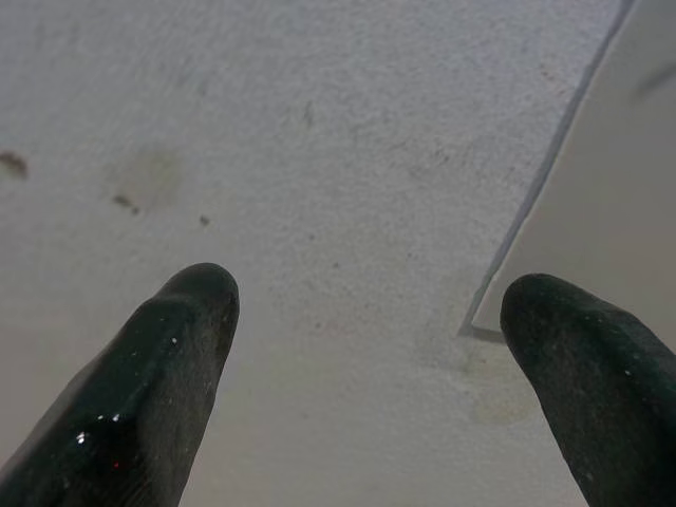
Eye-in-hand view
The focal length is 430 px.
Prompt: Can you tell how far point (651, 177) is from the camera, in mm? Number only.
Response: 190

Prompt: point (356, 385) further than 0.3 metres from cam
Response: no

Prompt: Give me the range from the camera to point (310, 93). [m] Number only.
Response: 0.156

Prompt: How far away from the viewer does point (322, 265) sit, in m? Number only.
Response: 0.186

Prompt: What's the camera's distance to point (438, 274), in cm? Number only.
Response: 19.7

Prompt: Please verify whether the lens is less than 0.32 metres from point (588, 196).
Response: yes

